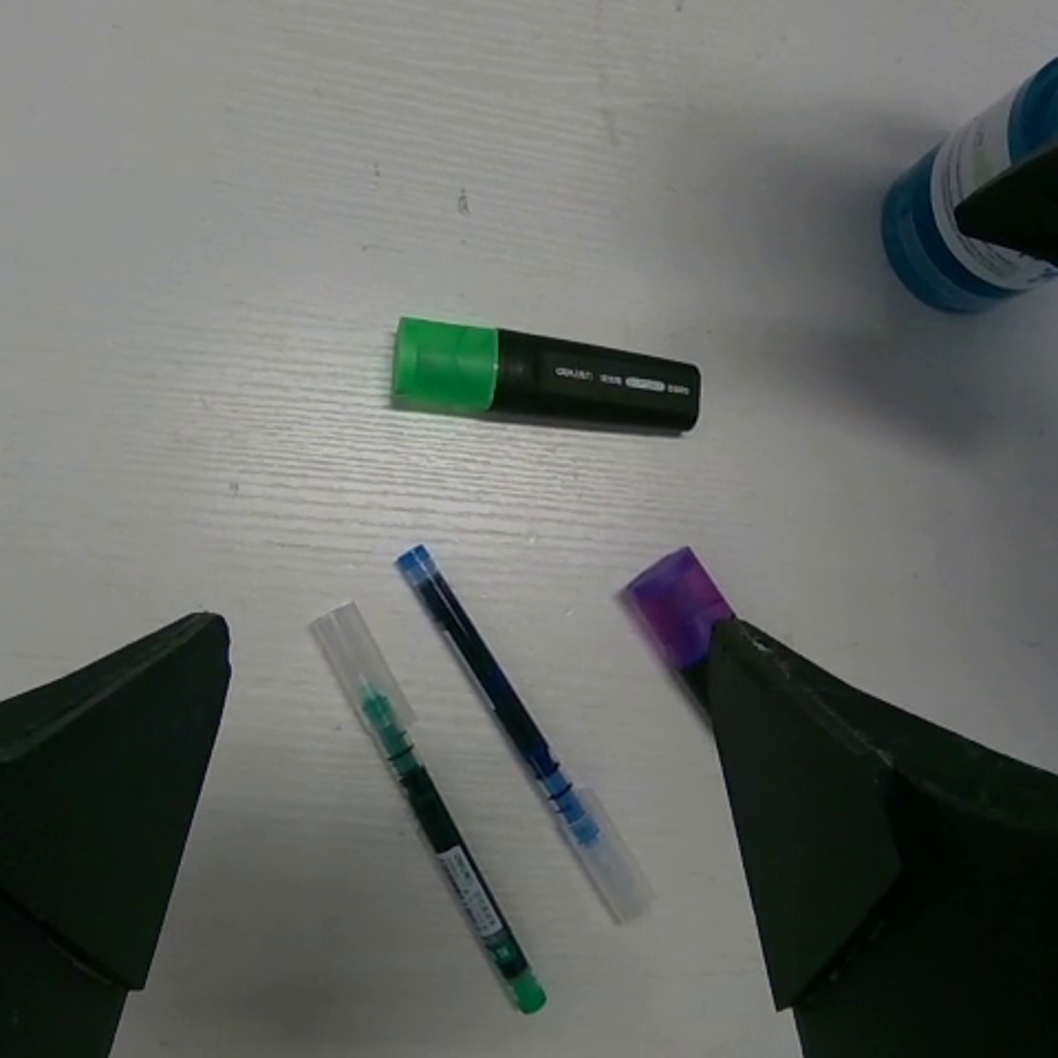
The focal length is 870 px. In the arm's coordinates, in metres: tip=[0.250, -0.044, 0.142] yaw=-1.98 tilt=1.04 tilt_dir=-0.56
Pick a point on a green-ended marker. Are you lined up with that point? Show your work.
Green-ended marker: at (342, 633)
Going straight down, the gripper lands at: (384, 644)
Offset right in the picture: about -0.014 m
Offset up in the picture: about 0.004 m
Picture right, in the arm's axes = (cos(yaw), sin(yaw)) = (cos(-1.98), sin(-1.98)) = (-0.398, -0.917)
Picture up, in the arm's axes = (-sin(yaw), cos(yaw)) = (0.917, -0.398)
Move = offset right * picture right + offset up * picture up = -0.014 * (-0.398, -0.917) + 0.004 * (0.917, -0.398) = (0.009, 0.011) m
Goal = tip + move = (0.250, -0.044) + (0.009, 0.011) = (0.259, -0.033) m
Length of the move = sqrt(0.009^2 + 0.011^2) = 0.014 m
Lined up (within 0.02 m)? 0.014 < 0.02, so yes
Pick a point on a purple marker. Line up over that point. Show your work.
Purple marker: at (675, 596)
Going straight down, the gripper lands at: (384, 644)
Offset right in the picture: about 0.094 m
Offset up in the picture: about 0.016 m
Picture right, in the arm's axes = (cos(yaw), sin(yaw)) = (cos(-1.98), sin(-1.98)) = (-0.398, -0.917)
Picture up, in the arm's axes = (-sin(yaw), cos(yaw)) = (0.917, -0.398)
Move = offset right * picture right + offset up * picture up = 0.094 * (-0.398, -0.917) + 0.016 * (0.917, -0.398) = (-0.023, -0.093) m
Goal = tip + move = (0.250, -0.044) + (-0.023, -0.093) = (0.227, -0.137) m
Length of the move = sqrt((-0.023)^2 + (-0.093)^2) = 0.096 m
Lined up already (within 0.02 m)? 0.096 >= 0.02, so no
